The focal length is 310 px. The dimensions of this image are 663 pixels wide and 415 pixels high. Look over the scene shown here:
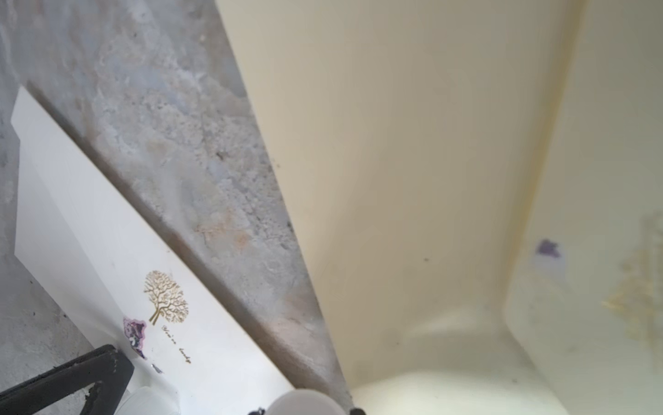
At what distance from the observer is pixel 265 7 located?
89mm

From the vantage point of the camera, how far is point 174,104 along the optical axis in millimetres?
108

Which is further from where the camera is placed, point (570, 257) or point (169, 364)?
point (169, 364)

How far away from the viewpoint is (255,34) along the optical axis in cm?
9.2

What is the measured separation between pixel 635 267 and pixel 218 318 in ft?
0.427

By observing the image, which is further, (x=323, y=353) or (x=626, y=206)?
(x=323, y=353)

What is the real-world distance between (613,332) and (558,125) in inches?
1.86

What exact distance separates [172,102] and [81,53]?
0.046 meters

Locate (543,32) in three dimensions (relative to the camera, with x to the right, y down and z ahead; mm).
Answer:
(41, -31, 72)

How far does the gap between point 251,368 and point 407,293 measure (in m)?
0.078

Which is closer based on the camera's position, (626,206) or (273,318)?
(626,206)

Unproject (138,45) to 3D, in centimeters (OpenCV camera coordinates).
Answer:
(-6.7, -5.1, 10.8)

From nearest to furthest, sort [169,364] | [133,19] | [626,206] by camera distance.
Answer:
[626,206] → [133,19] → [169,364]

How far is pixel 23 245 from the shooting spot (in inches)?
6.57

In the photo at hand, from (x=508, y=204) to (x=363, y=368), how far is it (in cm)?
6.6

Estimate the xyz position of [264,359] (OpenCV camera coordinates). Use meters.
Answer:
(-0.029, 0.060, 0.122)

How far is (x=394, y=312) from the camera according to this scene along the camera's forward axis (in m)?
0.095

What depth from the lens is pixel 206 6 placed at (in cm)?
9.7

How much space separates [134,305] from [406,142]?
0.147 m

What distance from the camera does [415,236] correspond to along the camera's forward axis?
0.288ft

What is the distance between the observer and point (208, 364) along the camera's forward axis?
0.134m

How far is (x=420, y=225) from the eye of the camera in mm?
87

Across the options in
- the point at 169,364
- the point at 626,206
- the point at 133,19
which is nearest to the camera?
the point at 626,206
